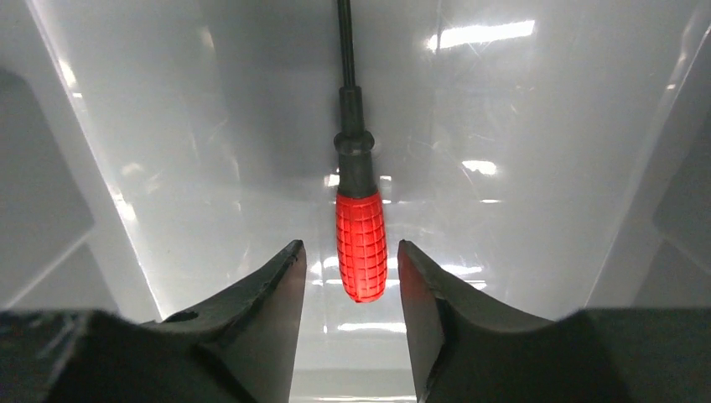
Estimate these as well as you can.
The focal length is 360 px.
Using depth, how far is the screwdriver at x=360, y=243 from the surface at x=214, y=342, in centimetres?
The screwdriver at x=360, y=243 and the surface at x=214, y=342 are 10.7 centimetres apart.

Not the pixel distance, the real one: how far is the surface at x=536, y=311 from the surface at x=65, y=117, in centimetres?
The distance of the surface at x=536, y=311 from the surface at x=65, y=117 is about 25.2 centimetres.

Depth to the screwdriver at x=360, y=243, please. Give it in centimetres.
In this image, the depth of the screwdriver at x=360, y=243 is roughly 15.9 centimetres.

